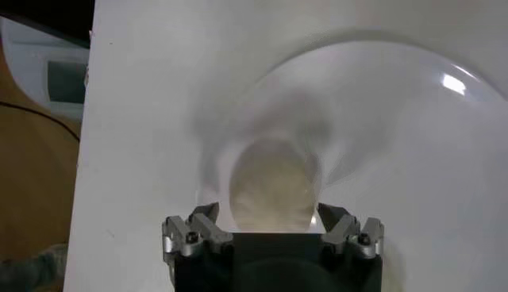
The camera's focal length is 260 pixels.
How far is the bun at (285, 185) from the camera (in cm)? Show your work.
Physical span ≈ 9.0 cm
Edge pixels: (228, 185), (320, 185)
Span in the image = 320 - 228 = 92 px
Depth = focal length · physical span / span in the image = 260 · 9.0 / 92 = 25.4 cm
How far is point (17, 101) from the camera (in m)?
1.038
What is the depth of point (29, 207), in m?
1.070
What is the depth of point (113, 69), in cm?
27.1
